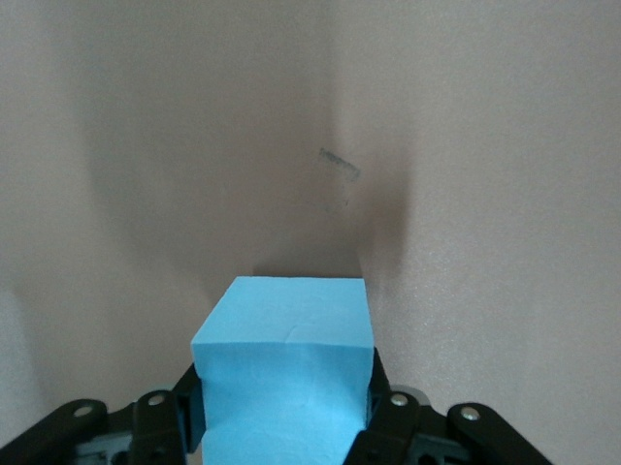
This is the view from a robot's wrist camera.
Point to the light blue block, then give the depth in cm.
(286, 362), 11.9 centimeters

